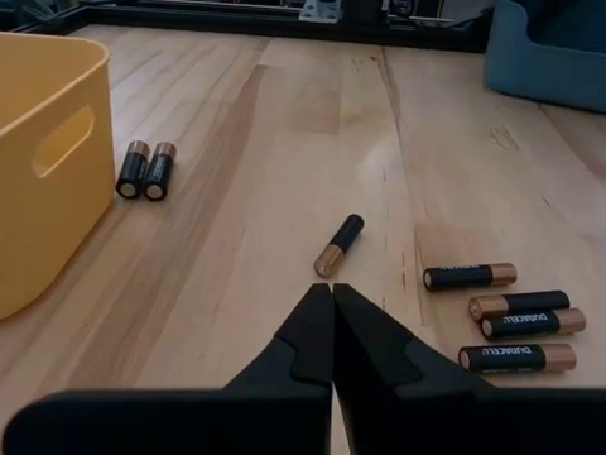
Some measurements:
| proximity winner the spot at pixel (15,85) vs the spot at pixel (80,29) | spot at pixel (15,85) |
| far object the spot at pixel (451,120) vs the spot at pixel (118,63) | spot at pixel (118,63) |
| the spot at pixel (37,48)–the spot at pixel (15,85) distance (centimetres) | 2.6 |
| the spot at pixel (37,48) z distance from camera (centimetres) | 20.7 |
